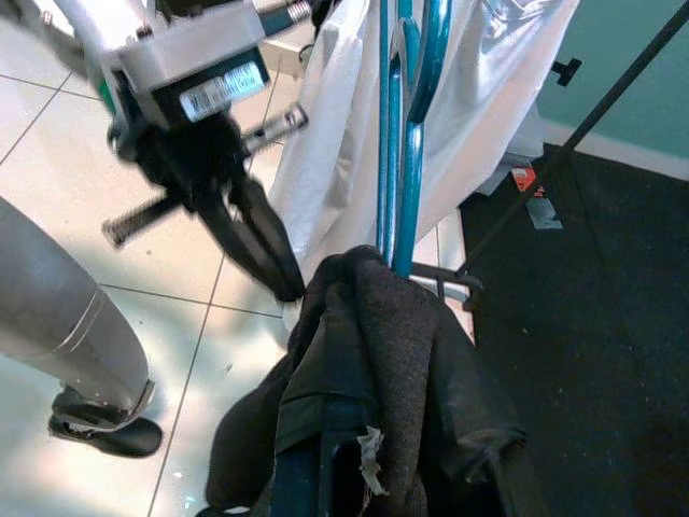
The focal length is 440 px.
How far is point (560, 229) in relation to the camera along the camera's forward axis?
1.264 metres

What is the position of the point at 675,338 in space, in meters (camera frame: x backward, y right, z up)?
(-1.112, 0.849, -0.214)

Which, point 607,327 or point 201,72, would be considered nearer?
point 201,72

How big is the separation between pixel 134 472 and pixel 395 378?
87.6 centimetres

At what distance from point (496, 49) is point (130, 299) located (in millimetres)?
837

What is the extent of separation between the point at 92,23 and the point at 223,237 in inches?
4.76

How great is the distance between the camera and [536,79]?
555 mm

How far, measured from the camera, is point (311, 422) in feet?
0.206

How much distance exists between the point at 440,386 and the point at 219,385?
0.891 m

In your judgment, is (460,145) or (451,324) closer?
(451,324)

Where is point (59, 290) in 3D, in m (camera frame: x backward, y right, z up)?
(-0.344, -0.224, -0.028)

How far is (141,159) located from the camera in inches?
9.02

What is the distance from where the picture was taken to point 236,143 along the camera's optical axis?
242 millimetres

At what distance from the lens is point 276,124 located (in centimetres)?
28.4

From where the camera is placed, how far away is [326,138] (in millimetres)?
457

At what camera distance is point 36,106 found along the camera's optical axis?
1107 mm

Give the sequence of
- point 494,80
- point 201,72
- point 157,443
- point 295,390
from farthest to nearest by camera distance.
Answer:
point 157,443 → point 494,80 → point 201,72 → point 295,390
